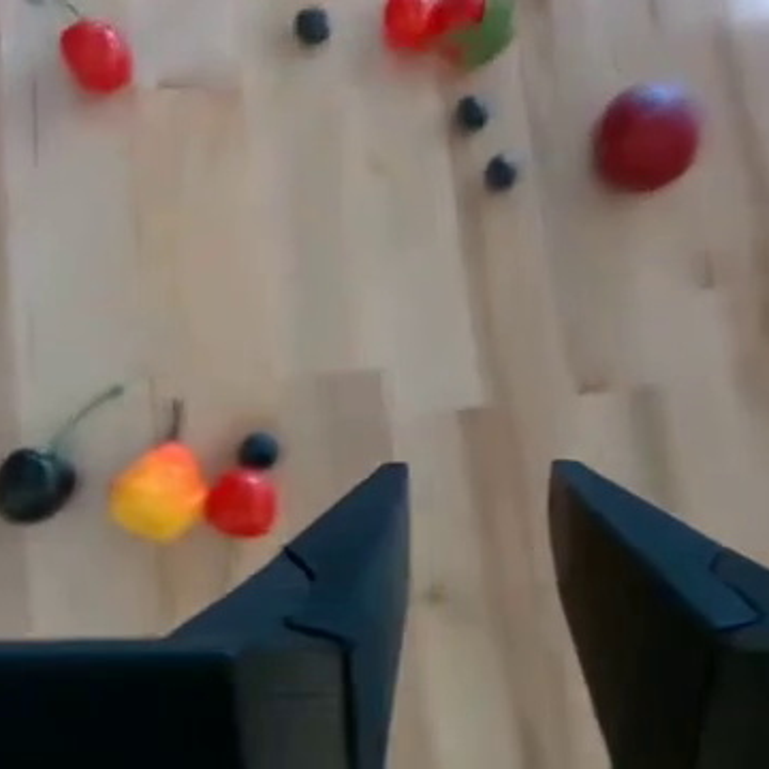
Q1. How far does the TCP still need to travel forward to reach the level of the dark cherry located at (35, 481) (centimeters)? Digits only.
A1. 10.4

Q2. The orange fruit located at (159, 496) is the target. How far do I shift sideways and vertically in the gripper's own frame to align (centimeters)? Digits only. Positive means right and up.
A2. [-9.9, -6.0]

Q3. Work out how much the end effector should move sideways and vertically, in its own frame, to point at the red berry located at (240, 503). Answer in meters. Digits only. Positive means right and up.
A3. [-0.076, -0.069]

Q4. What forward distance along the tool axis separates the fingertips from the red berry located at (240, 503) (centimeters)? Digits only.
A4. 11.8

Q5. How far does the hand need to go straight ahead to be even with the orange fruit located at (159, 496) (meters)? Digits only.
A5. 0.107

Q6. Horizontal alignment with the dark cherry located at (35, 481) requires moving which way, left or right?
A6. left

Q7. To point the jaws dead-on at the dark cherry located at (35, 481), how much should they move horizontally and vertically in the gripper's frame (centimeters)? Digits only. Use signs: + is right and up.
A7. [-13.8, -5.3]

